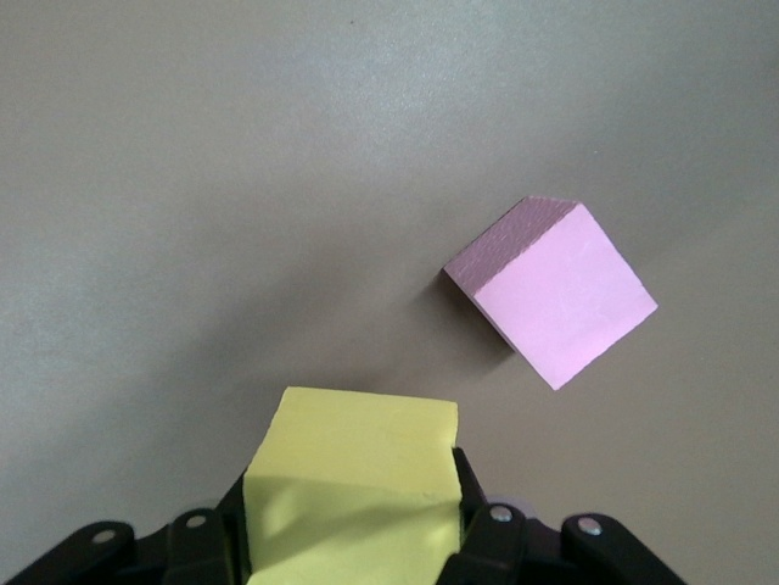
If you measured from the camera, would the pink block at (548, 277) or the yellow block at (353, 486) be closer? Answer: the yellow block
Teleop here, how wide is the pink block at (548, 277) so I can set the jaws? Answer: approximately 5.9 centimetres
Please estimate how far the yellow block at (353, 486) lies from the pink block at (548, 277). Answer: approximately 12.2 centimetres
